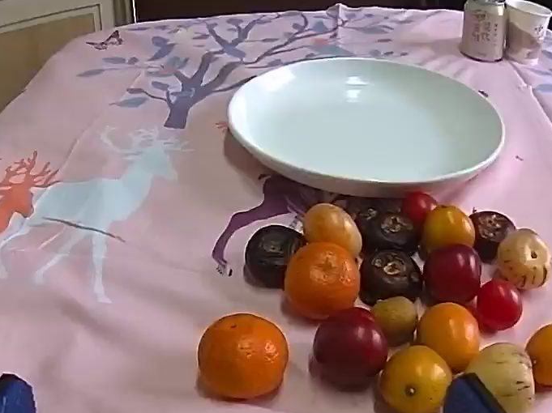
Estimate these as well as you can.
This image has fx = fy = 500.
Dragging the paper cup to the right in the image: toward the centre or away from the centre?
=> away from the centre
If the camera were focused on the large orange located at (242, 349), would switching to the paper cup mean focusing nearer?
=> no
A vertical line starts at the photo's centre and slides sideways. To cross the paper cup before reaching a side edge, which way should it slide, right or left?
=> right
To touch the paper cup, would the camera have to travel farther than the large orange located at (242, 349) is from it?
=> yes
